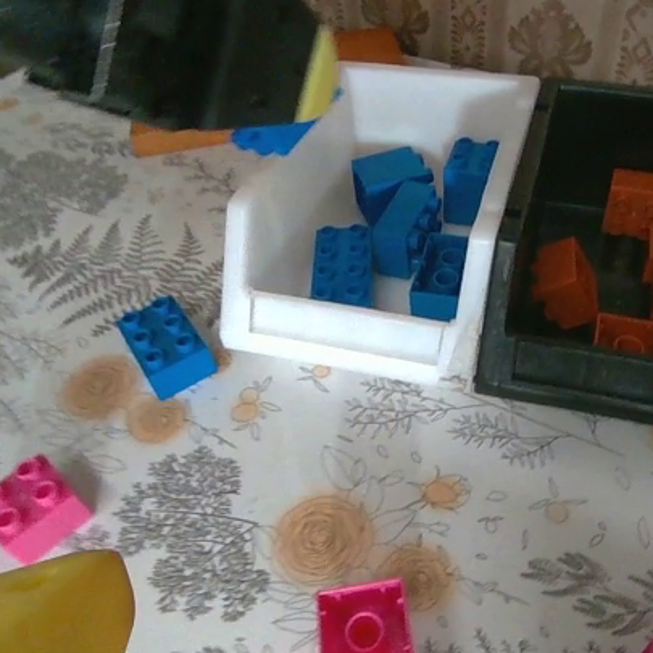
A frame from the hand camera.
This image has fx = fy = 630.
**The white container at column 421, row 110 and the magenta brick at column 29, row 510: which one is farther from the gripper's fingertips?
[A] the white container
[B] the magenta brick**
[A]

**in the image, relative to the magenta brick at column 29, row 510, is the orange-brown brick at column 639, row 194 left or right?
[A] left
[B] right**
[B]

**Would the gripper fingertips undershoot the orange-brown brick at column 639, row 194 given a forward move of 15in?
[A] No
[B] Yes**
[A]

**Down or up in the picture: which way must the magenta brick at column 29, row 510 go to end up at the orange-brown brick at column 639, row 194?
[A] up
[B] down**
[A]

